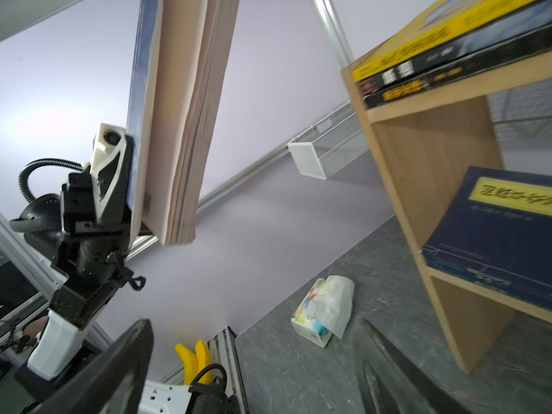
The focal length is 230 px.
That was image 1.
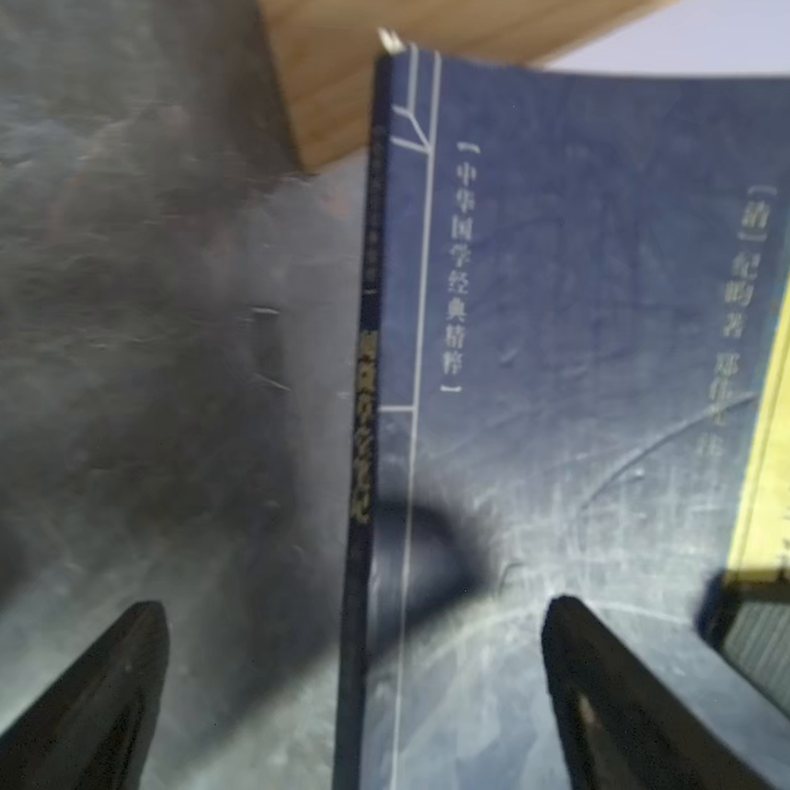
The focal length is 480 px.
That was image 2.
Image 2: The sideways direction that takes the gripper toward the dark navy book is right.
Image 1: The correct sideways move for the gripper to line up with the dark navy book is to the right.
